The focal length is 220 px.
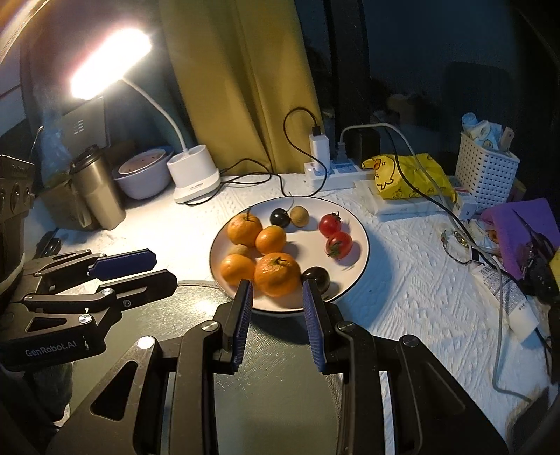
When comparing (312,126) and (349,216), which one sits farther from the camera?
(312,126)

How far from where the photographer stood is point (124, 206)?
0.42 meters

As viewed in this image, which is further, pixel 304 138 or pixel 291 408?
pixel 304 138

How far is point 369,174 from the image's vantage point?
33.9 cm

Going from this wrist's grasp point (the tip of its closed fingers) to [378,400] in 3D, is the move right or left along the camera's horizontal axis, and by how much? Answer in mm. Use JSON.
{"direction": "right", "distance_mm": 28}

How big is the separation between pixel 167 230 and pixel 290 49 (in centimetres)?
35.1

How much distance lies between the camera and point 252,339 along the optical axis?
0.18m

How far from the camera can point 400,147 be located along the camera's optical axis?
0.43 metres

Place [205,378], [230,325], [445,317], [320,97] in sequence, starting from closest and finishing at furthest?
1. [205,378]
2. [230,325]
3. [445,317]
4. [320,97]

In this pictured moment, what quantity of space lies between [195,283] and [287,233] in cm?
13.1

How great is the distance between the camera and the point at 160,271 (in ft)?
0.41

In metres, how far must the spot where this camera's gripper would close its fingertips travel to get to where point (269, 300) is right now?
0.09

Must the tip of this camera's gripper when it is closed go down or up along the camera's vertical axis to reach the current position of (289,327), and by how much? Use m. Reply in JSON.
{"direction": "down", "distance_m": 0.054}

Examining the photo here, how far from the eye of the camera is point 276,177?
1.387 ft

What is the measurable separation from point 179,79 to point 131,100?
0.19 m

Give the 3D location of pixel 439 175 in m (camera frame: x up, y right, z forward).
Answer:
(0.080, 0.244, 0.251)

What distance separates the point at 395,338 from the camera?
0.16 m

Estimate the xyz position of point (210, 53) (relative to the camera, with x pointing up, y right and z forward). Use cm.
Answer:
(28.7, -10.9, 25.3)

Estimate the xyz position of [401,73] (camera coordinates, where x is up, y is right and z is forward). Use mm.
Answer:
(323, 259, 303)

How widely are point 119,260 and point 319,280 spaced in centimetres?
17.5

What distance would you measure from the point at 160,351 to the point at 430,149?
62.2cm

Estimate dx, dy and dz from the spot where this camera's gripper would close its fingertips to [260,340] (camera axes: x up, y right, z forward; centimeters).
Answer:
(-6.5, -1.6, 4.9)

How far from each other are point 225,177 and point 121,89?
380 millimetres

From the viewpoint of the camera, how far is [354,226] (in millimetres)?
245

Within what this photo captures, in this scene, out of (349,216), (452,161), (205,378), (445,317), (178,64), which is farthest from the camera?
(452,161)

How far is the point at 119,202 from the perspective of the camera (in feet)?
1.18

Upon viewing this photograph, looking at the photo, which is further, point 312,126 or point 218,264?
point 312,126
